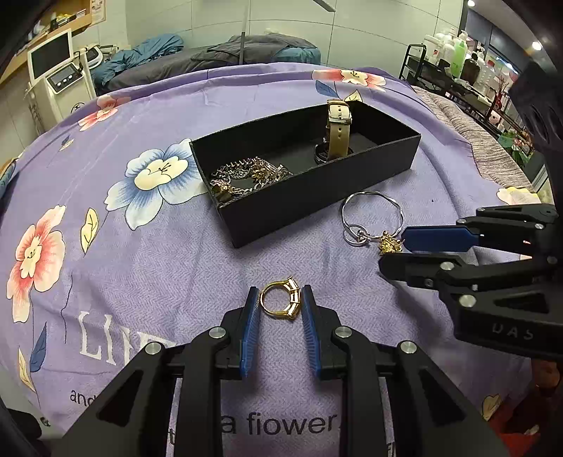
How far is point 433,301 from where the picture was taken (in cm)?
11.3

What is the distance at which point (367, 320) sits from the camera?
112 mm

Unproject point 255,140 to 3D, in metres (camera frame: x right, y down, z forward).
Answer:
(-0.024, -0.091, 0.188)

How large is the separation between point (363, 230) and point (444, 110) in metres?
0.450

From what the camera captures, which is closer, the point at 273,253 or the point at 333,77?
the point at 273,253

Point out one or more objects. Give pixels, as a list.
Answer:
- gold ring [280, 299]

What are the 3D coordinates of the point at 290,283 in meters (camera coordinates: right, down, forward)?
(0.006, 0.028, 0.127)

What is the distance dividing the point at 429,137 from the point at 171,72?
1.119 meters

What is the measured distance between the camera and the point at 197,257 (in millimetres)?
139

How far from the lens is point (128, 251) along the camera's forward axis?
0.141m

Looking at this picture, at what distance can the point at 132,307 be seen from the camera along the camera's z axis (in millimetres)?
112

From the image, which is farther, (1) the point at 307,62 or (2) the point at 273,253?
(1) the point at 307,62

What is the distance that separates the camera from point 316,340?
3.01 inches

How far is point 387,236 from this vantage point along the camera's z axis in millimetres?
144

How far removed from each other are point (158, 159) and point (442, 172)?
0.321 m

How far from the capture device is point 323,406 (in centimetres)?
8.6

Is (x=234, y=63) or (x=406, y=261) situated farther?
(x=234, y=63)

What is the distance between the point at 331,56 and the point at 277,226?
1426 mm
